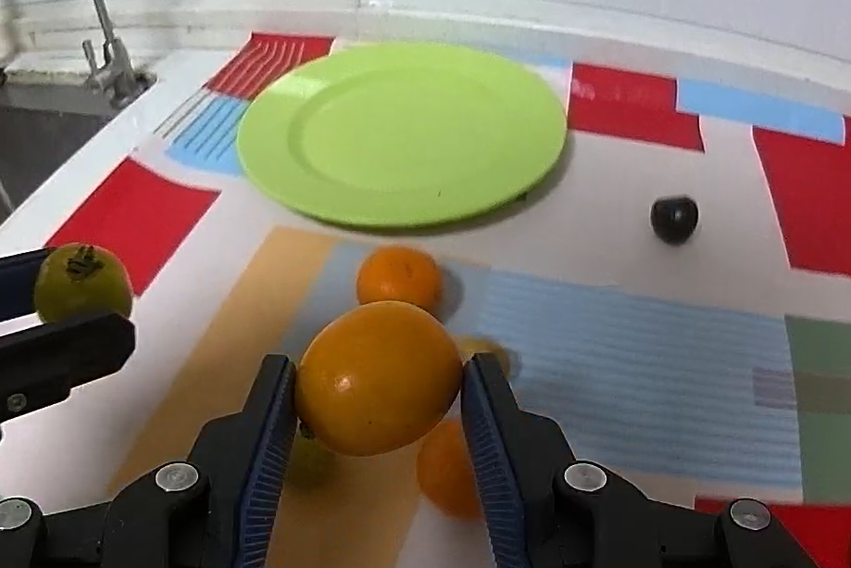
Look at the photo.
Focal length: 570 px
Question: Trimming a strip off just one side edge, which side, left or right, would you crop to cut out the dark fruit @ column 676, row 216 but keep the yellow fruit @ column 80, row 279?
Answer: right

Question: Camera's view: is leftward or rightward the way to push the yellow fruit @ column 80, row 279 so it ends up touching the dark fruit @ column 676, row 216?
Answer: rightward

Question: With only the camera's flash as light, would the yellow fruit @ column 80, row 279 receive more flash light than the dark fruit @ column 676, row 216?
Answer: yes

